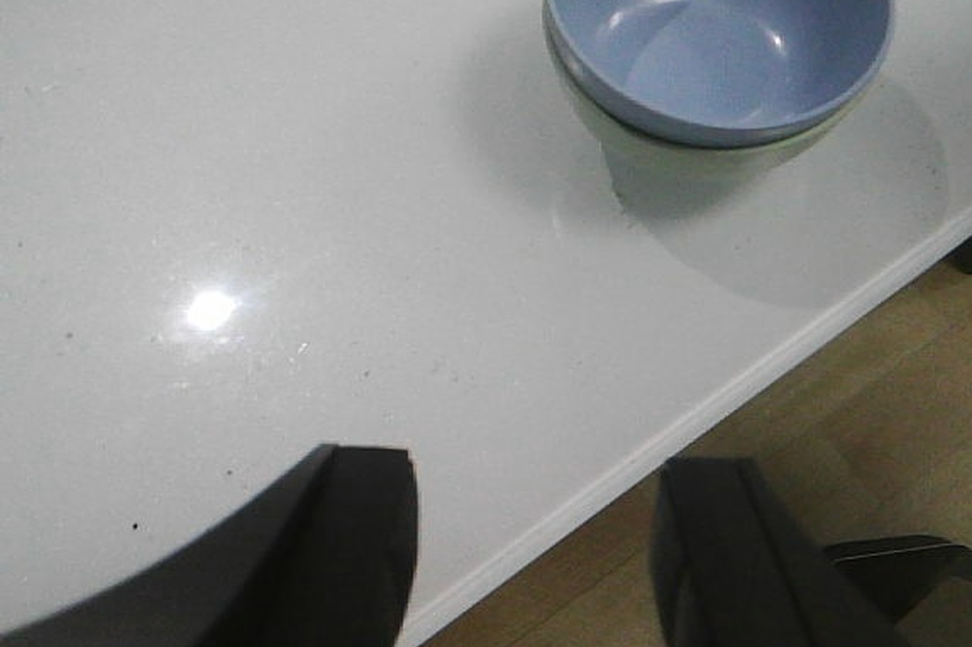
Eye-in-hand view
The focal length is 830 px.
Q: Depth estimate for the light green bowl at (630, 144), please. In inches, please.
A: ~12.3 inches
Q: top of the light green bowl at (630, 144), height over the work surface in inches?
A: ~2.2 inches
